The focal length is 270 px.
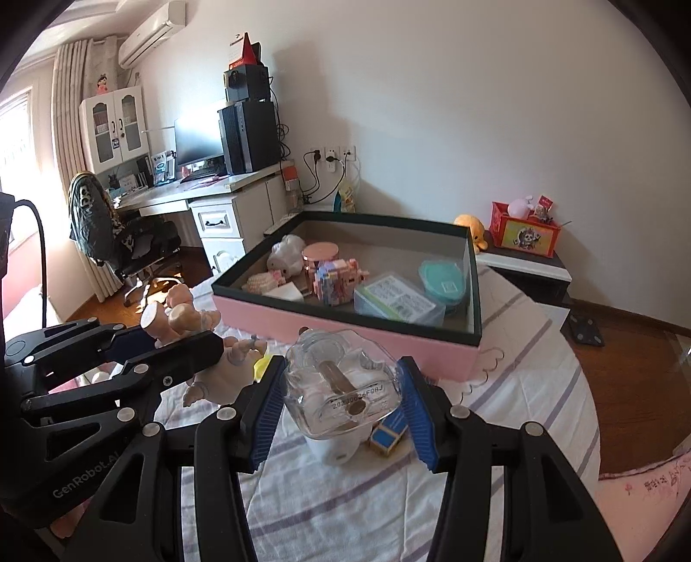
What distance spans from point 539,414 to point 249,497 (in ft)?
0.82

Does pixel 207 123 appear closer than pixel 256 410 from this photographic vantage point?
No

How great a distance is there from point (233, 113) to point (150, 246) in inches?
40.57

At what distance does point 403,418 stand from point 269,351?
0.15 meters

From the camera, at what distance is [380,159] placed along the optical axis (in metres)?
1.24

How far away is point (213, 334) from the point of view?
0.12m

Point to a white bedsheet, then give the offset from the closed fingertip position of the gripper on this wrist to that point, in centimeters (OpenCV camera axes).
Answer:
[337, 497], offset (-0.3, 10.6, 2.0)

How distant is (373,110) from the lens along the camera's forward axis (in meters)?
1.09

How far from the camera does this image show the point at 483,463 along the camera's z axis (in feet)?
0.17

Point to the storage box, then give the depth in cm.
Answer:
[346,322], 23.0 cm

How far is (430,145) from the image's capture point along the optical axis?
1104 mm

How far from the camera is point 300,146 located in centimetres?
131.9

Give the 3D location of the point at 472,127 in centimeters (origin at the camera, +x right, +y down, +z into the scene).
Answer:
(63.4, -80.7, 97.5)

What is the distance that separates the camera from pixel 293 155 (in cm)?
136.5

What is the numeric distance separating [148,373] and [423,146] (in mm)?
1383

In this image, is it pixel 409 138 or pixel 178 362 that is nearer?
pixel 178 362

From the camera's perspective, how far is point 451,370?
0.21m

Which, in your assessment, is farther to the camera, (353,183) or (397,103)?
(353,183)

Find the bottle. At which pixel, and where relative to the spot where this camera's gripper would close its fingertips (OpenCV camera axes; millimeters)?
(341, 385), offset (-1, 0, -26)

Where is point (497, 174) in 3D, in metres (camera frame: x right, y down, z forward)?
(0.782, -0.607, 1.055)
